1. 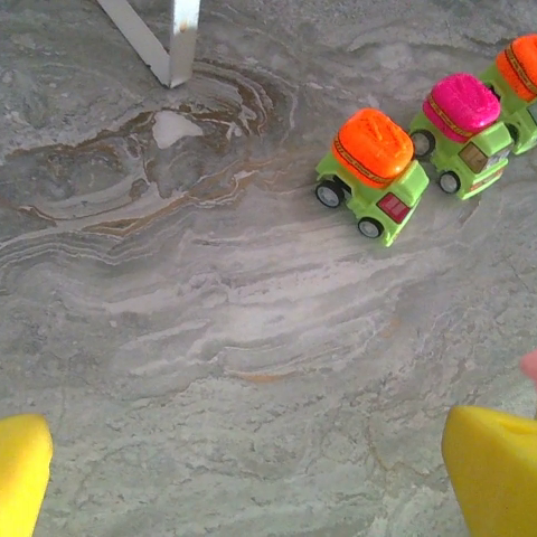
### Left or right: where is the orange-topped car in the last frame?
Right.

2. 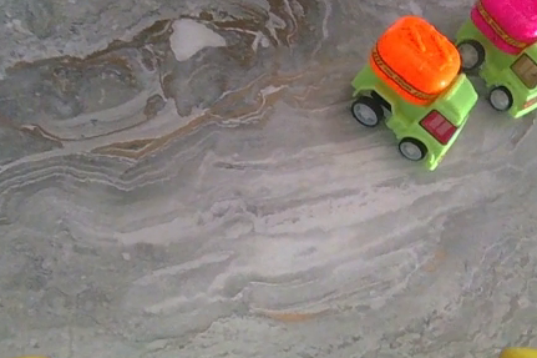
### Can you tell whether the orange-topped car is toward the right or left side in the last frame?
Right.

